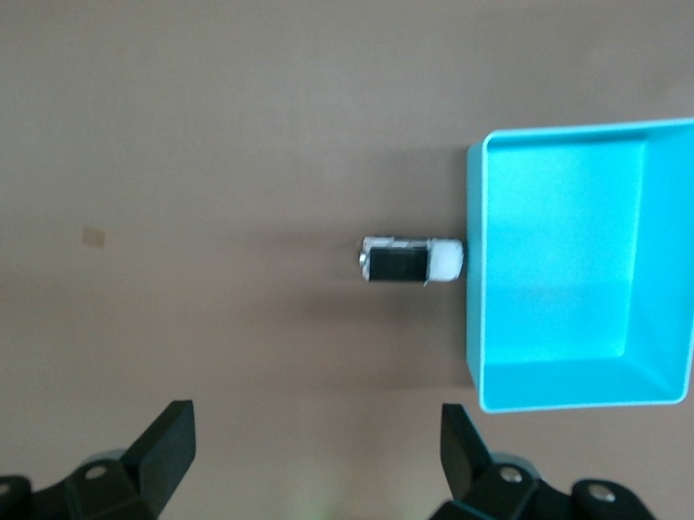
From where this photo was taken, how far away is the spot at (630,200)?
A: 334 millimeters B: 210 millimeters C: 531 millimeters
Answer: C: 531 millimeters
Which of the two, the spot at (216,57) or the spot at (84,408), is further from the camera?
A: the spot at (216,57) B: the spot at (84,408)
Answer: B: the spot at (84,408)
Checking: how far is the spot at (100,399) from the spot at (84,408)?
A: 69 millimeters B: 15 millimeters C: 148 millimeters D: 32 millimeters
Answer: D: 32 millimeters
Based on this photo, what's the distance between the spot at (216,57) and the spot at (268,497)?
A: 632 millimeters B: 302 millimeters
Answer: A: 632 millimeters
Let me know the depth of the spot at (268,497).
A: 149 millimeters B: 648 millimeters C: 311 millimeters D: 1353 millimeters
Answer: B: 648 millimeters
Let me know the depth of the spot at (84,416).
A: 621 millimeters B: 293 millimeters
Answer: A: 621 millimeters
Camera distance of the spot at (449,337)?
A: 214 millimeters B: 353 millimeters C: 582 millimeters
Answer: C: 582 millimeters
